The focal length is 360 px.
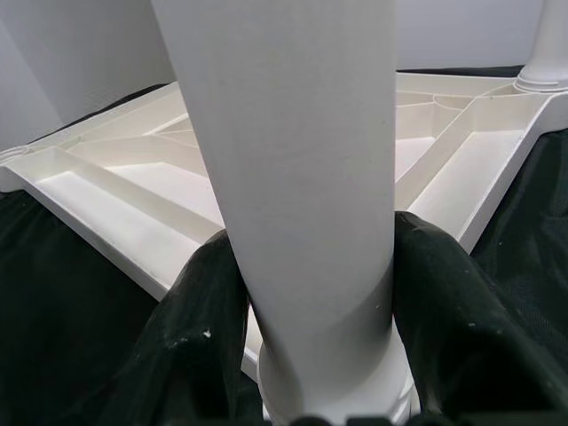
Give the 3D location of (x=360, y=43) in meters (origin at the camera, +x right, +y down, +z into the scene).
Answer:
(0.012, -0.026, 0.055)

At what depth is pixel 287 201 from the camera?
60 millimetres

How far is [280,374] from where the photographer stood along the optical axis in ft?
0.28

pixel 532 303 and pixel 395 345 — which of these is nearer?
pixel 395 345

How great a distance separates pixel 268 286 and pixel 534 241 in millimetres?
181

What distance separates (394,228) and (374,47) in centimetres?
3.8

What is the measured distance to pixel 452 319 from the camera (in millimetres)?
57

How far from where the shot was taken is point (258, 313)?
7.8 centimetres

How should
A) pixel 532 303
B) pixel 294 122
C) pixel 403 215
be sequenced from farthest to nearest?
pixel 532 303, pixel 403 215, pixel 294 122

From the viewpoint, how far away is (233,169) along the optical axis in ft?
0.20

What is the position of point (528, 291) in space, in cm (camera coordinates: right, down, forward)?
(11.3, 3.9, 16.5)

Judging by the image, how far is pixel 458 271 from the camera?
6.2 cm

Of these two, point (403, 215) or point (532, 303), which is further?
point (532, 303)

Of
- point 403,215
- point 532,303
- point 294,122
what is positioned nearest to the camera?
point 294,122

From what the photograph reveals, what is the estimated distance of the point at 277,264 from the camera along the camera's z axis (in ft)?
0.22

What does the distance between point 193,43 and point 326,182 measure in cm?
3.1

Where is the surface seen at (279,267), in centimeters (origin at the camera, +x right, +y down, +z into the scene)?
(-0.1, 1.1, 6.6)

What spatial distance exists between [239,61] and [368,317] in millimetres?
55

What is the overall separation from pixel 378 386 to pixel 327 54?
0.241 ft

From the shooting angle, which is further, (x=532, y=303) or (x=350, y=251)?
(x=532, y=303)

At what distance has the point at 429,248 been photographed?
68 millimetres

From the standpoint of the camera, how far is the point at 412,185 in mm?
220

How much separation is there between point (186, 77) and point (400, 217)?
0.05 meters
